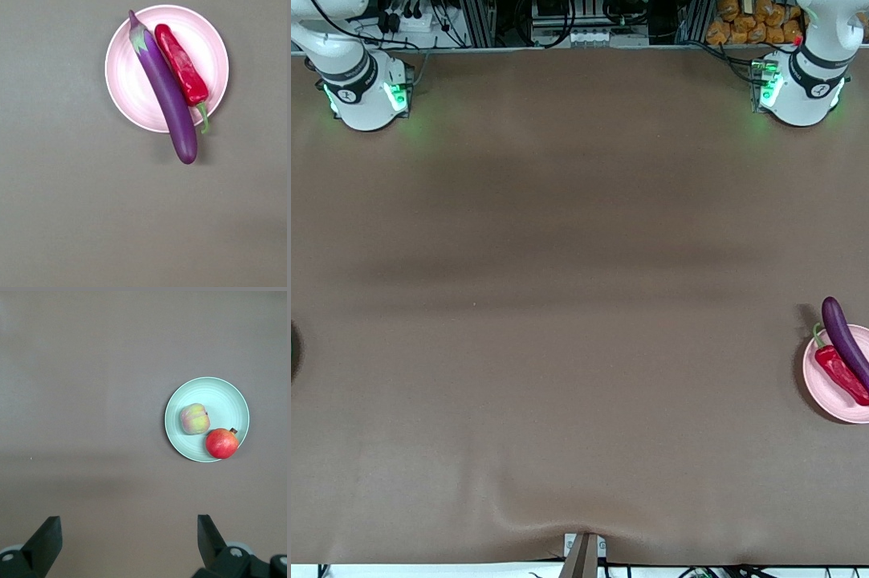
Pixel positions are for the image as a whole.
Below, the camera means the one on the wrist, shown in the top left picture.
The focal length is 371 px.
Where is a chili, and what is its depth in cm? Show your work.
Location: (183, 67)
Edges: (161, 23), (207, 116)
Apparent span = sqrt((207 - 161)^2 + (116 - 23)^2) = 104 px
True span: about 15.6 cm
Distance = focal length * true span / apparent span = 371 * 15.6 / 104 = 55.6 cm
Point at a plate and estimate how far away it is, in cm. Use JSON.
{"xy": [122, 69], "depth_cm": 60.8}
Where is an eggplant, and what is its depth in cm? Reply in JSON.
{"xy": [166, 93], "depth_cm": 56.2}
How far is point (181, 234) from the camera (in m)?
0.660
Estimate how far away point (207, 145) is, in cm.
63.3
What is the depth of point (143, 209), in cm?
65.4
